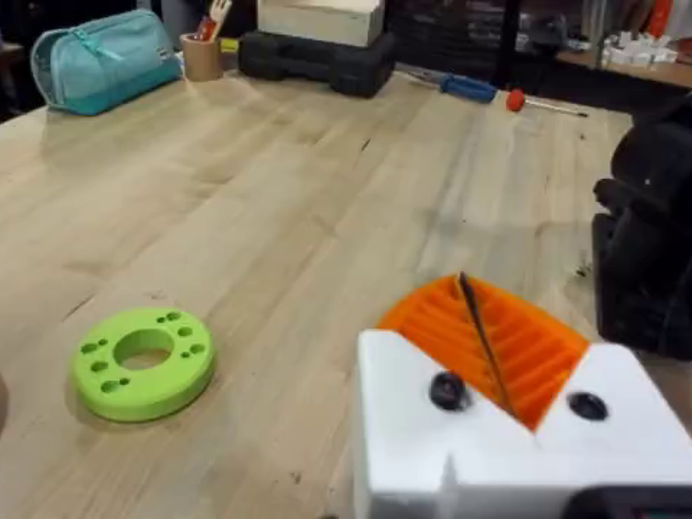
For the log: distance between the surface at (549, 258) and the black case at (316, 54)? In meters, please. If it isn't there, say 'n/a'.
0.512 metres
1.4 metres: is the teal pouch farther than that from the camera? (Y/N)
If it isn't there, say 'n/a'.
N
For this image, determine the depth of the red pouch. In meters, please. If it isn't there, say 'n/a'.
n/a
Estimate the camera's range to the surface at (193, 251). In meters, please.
0.458 metres
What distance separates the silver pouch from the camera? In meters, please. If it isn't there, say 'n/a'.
n/a
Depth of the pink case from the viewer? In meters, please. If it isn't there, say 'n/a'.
n/a
